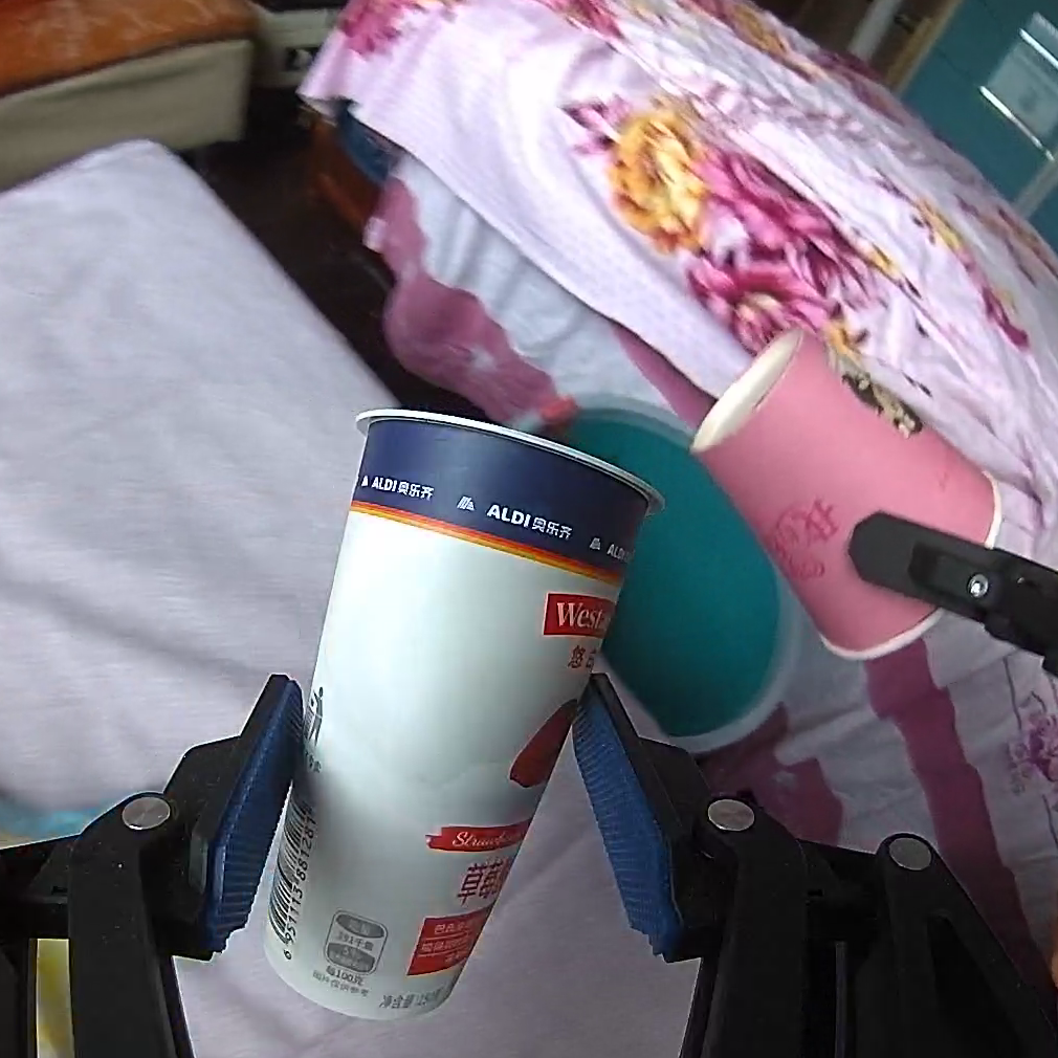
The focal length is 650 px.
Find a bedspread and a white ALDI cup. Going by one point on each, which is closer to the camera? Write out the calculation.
Bedspread: at (65, 439), depth ≈ 25.1 cm
White ALDI cup: at (453, 701), depth ≈ 9.4 cm
Comparison: 9.4 < 25.1
Closer: white ALDI cup
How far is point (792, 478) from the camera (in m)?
0.156
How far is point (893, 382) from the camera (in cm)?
33.1
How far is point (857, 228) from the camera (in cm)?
40.0
